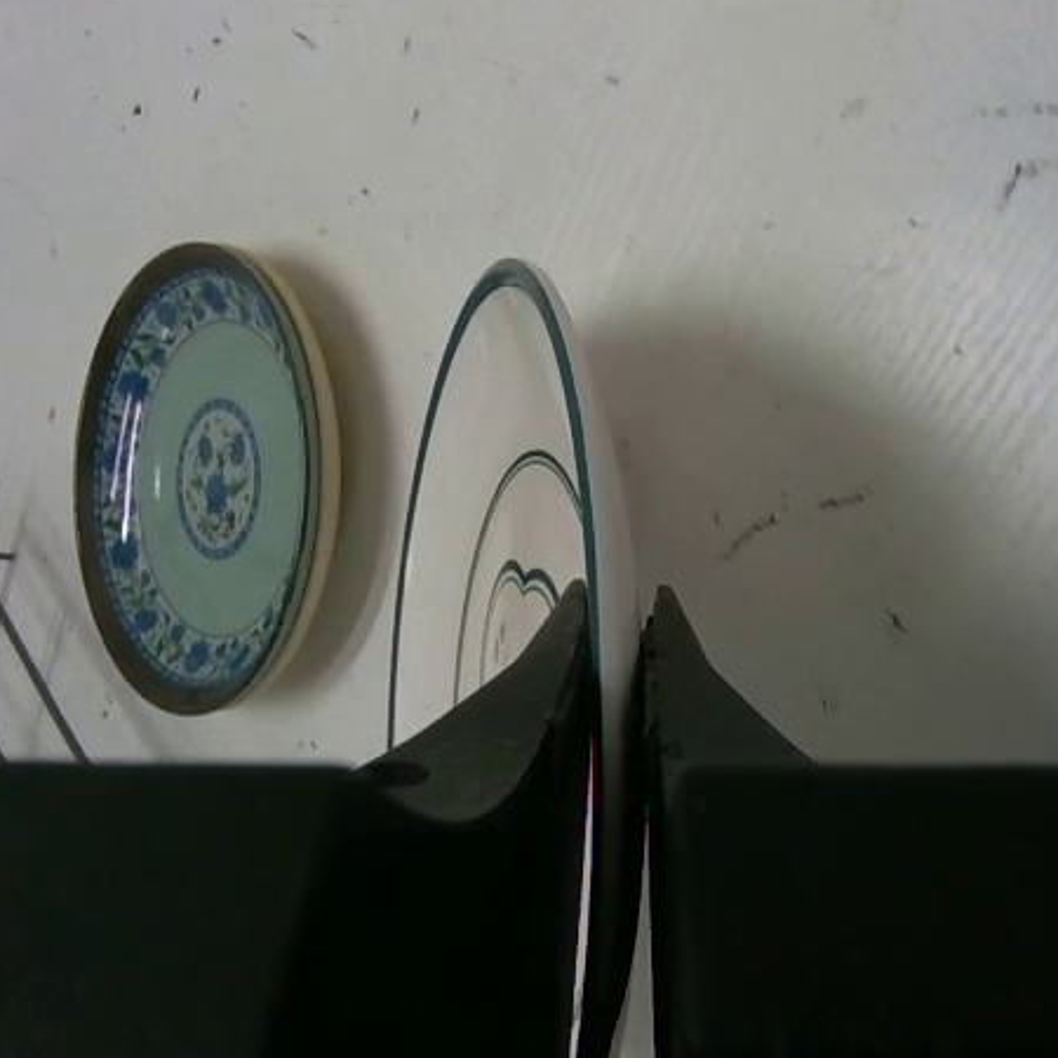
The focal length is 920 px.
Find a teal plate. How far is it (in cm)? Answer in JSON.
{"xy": [205, 476], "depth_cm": 30.5}
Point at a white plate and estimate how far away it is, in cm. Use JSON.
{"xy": [518, 506], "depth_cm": 20.7}
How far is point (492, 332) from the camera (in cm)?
21.7
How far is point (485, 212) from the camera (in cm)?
24.3
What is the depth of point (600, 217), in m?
0.22
